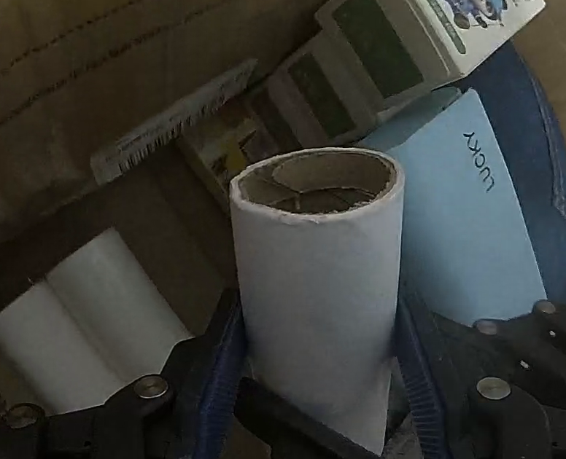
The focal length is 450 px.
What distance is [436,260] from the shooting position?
0.147 meters

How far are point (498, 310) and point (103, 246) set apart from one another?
18.3cm

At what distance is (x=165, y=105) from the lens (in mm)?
154

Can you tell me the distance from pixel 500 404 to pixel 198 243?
0.657ft

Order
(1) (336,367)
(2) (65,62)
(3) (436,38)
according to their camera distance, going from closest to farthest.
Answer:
(2) (65,62), (1) (336,367), (3) (436,38)

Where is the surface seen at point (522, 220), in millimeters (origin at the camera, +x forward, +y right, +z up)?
(164, 97, 2)

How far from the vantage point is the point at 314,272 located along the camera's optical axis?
3.71 inches

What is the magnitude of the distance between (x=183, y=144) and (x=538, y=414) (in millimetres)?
214

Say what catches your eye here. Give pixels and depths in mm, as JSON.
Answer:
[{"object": "box", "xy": [61, 54], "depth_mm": 81}, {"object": "light-blue LUCKY case", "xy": [470, 214], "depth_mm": 151}, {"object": "white tube", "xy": [320, 280], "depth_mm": 95}]

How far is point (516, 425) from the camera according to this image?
0.066m

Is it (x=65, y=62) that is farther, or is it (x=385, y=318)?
(x=385, y=318)

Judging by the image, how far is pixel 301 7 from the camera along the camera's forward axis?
0.145 metres

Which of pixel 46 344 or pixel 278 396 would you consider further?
pixel 46 344

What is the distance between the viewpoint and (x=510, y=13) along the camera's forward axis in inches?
5.50

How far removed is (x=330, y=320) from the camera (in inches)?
3.91

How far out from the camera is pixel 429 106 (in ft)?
0.498

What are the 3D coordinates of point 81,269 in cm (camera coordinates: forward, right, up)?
(20.7, -10.1, -2.2)

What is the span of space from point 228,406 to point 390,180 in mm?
65
